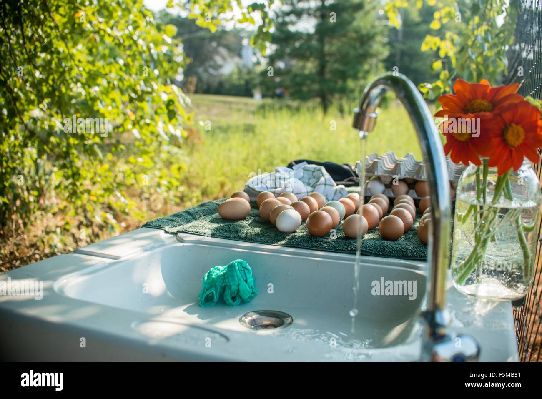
Question: Does the teal green scrubber near x=228, y=284 stretch wider than 0.2 ft? Reply YES or NO.
Answer: YES.

Question: Tell me the distance between the camera and the green towel near x=273, y=236. A rough figure will do.
Answer: 4 ft.

Question: Give me the range from the camera to the gray egg carton near x=403, y=171. A rough figure will do.
Answer: 5 ft.

